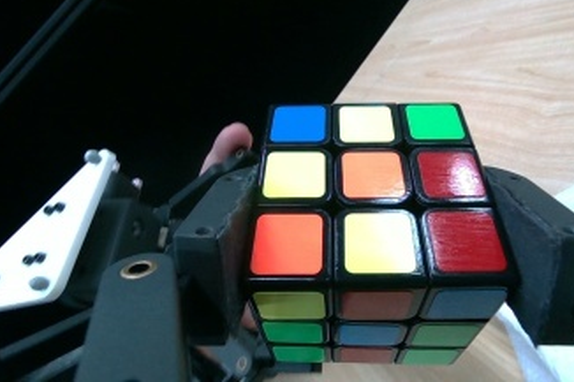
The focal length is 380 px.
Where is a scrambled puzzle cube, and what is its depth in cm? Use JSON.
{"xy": [381, 271], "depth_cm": 7.7}
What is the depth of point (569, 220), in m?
0.070
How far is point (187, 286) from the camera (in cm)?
6.7
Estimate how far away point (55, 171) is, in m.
0.921
